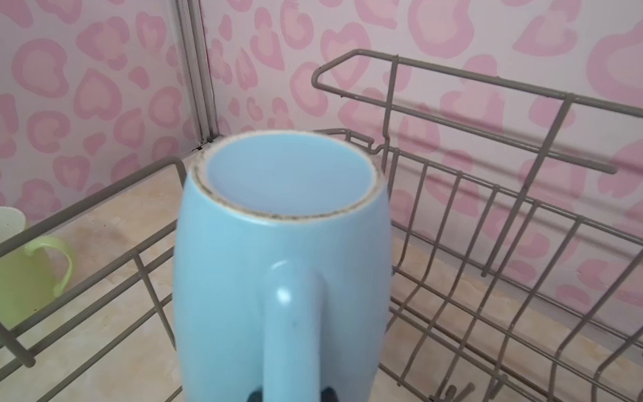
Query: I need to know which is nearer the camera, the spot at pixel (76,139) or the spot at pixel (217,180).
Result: I'd say the spot at pixel (217,180).
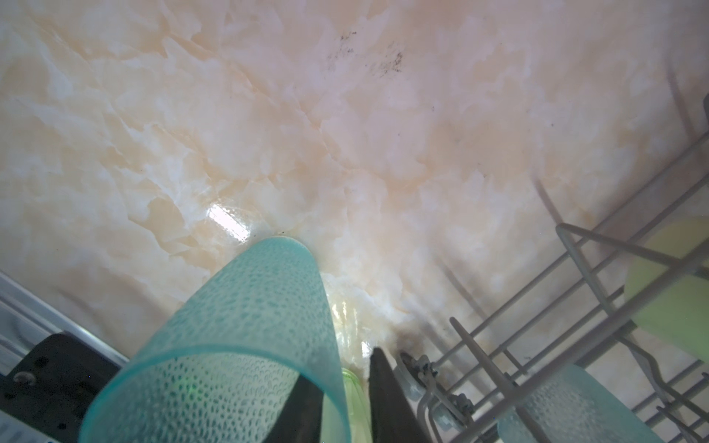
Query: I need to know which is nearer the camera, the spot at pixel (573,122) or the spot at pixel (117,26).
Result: I'd say the spot at pixel (117,26).
